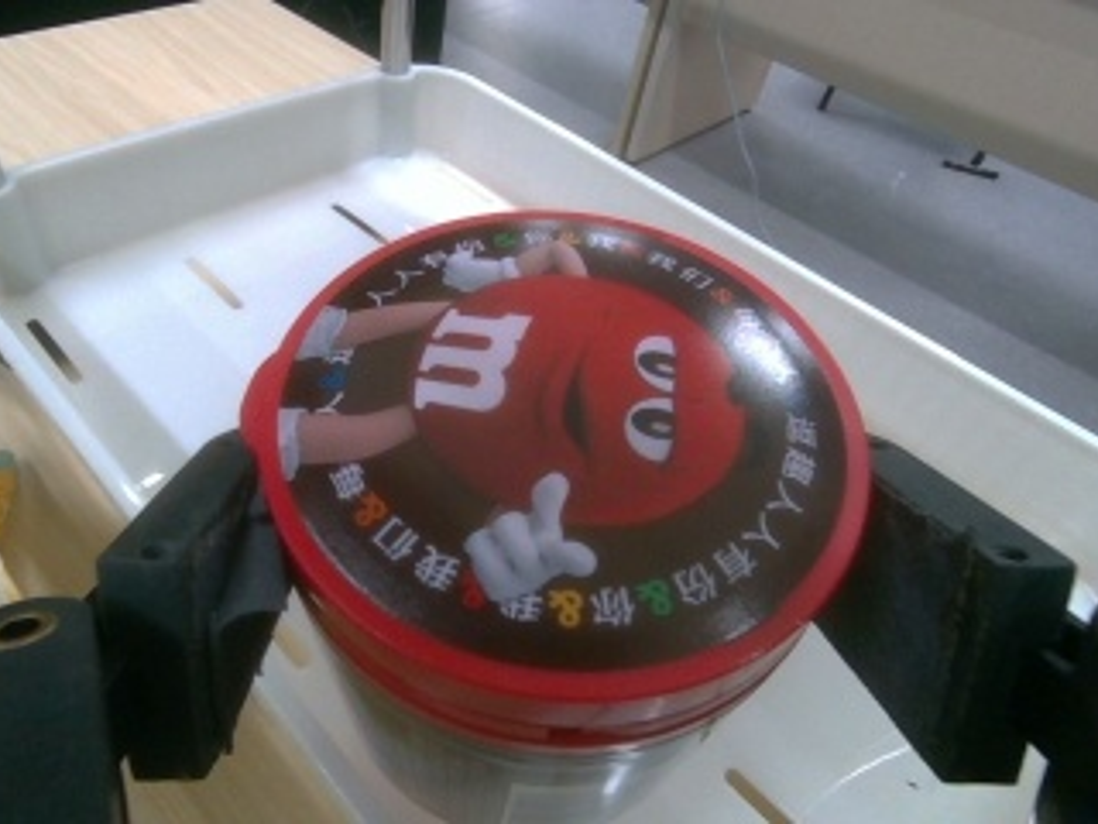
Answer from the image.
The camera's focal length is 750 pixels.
Input: The red round tin: how wide? (in metres)
Output: about 0.065 m
Input: How far into the scene is the red round tin, counting from the camera? (in metres)
Output: about 0.082 m
